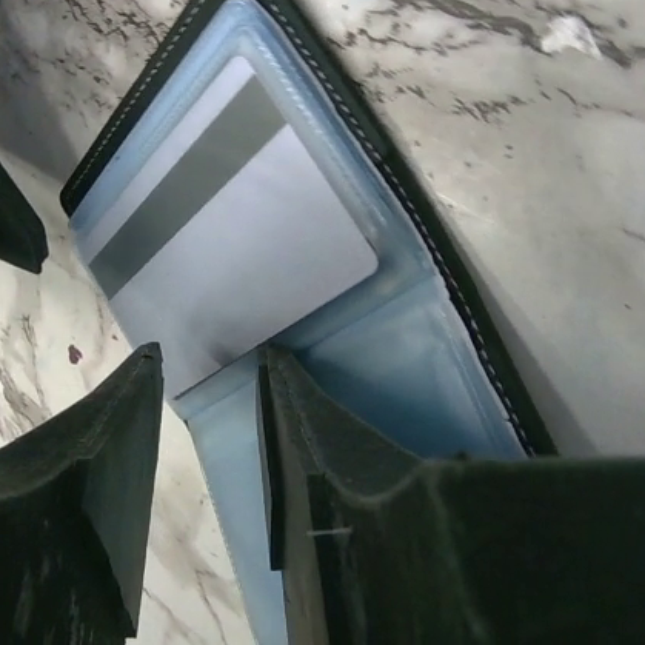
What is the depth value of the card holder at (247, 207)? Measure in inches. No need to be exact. 5 inches
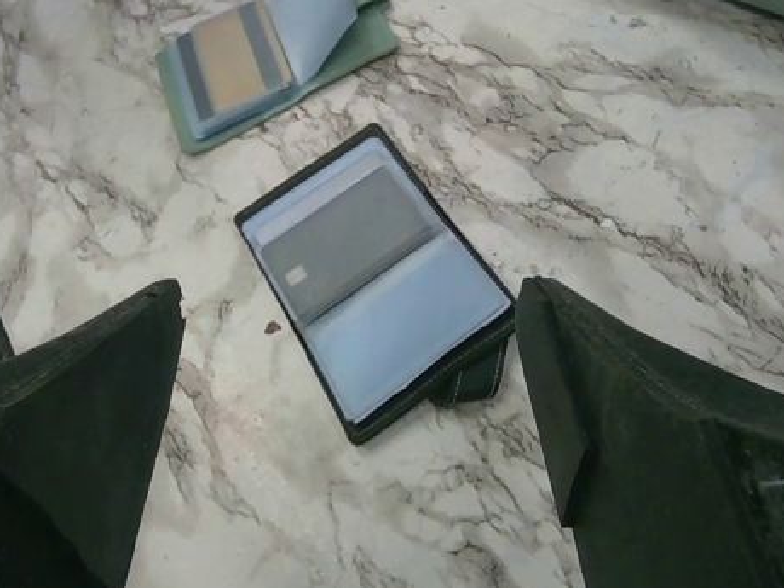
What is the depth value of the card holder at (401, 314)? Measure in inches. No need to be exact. 13 inches
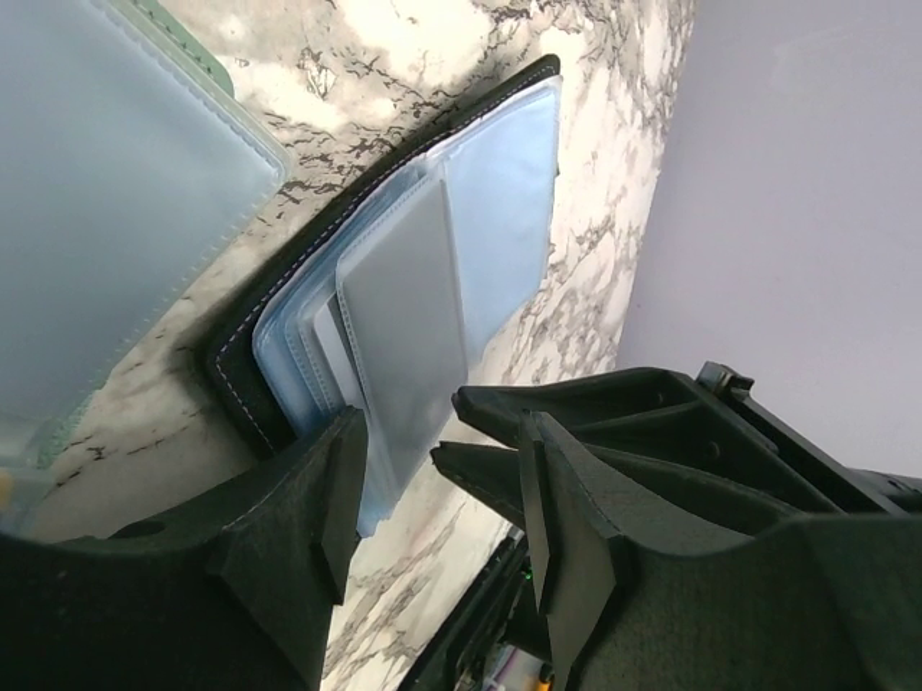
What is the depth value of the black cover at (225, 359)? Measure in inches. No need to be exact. 4 inches
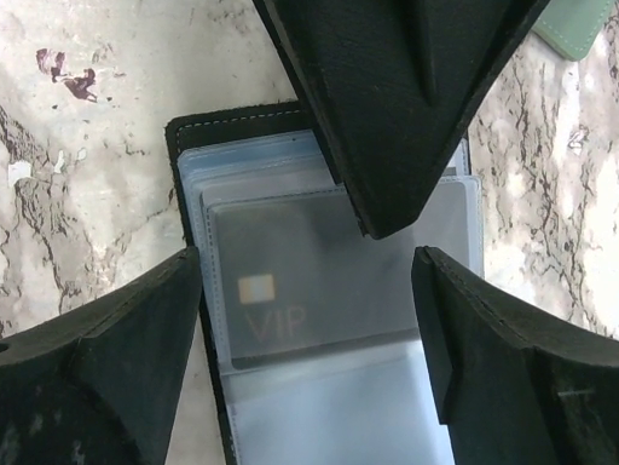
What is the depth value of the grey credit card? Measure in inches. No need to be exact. 6 inches
